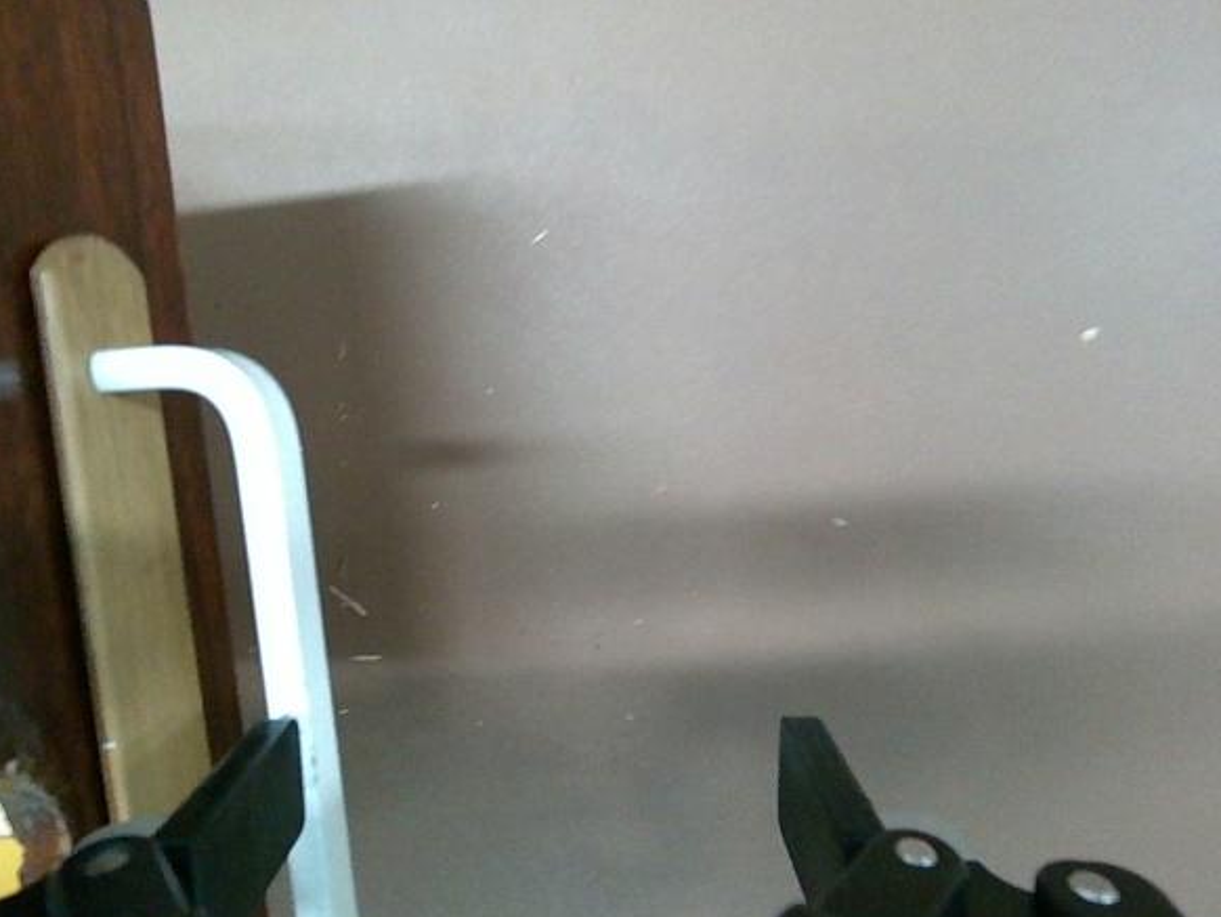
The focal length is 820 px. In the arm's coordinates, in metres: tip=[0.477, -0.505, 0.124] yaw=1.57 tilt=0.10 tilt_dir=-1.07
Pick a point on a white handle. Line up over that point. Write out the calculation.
White handle: pixel (250, 401)
Going straight down, the gripper lands at: (593, 567)
Gap right in the picture ≈ -0.049 m
Gap up in the picture ≈ 0.073 m
Picture right, in the arm's axes = (cos(yaw), sin(yaw)) = (cos(1.57), sin(1.57)) = (0.001, 1.000)
Picture up, in the arm's axes = (-sin(yaw), cos(yaw)) = (-1.000, 0.001)
Move = gap right × picture right + gap up × picture up = -0.049 × (0.001, 1.000) + 0.073 × (-1.000, 0.001) = (-0.073, -0.049) m
New position = tip + move = (0.477, -0.505) + (-0.073, -0.049) = (0.404, -0.554) m
Length of the move = √((-0.073)² + (-0.049)²) = 0.088 m
Lined up before moving (within 0.02 m)? 0.088 ≥ 0.02, so no
